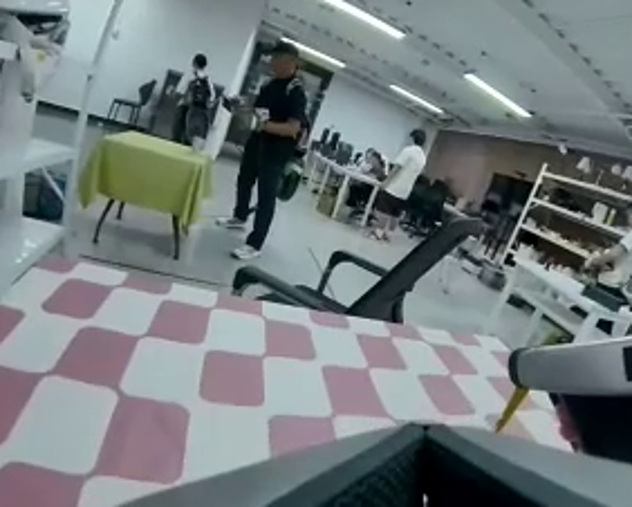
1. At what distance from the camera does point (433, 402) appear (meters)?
0.39 m
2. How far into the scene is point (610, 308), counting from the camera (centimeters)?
141 cm
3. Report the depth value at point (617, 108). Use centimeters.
268 cm
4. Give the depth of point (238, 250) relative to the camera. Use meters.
2.71 m
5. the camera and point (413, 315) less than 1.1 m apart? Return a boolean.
false
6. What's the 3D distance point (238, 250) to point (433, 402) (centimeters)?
244 cm
